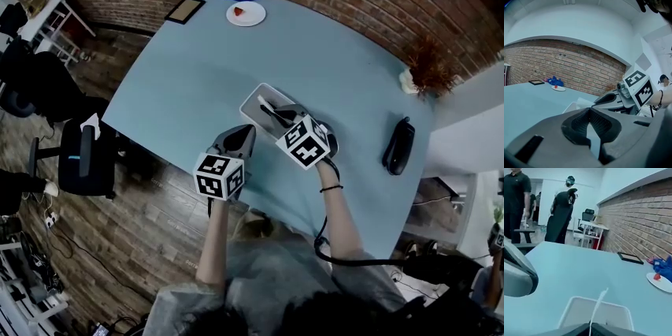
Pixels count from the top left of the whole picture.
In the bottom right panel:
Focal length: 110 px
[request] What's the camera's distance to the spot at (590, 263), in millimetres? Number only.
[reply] 477
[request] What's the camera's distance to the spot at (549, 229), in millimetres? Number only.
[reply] 1123
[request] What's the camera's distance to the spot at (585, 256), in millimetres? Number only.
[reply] 547
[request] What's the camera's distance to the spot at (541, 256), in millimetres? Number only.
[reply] 451
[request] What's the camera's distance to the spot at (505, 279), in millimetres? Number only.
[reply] 76
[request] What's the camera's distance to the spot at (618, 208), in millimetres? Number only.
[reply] 1857
